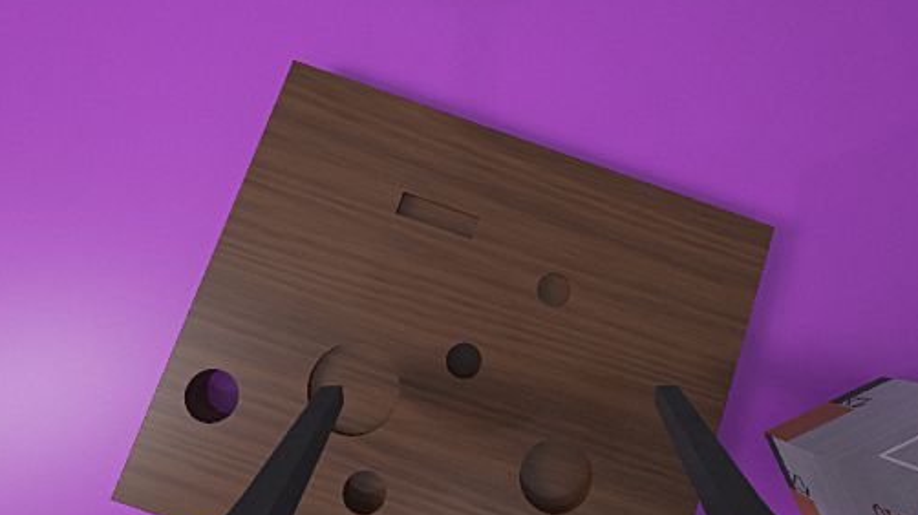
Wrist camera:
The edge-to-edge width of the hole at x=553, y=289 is 1.4 cm.
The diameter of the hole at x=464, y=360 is 1.4 cm.
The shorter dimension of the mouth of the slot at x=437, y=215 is 1.0 cm.
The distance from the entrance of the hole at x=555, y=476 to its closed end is 0.7 cm.
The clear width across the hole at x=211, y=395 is 2.0 cm.
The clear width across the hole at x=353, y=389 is 3.5 cm.
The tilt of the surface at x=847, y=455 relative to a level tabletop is 90°.
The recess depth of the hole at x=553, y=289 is 0.4 cm.
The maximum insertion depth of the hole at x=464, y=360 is 1.5 cm.
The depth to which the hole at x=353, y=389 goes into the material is 0.4 cm.
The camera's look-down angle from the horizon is 84°.
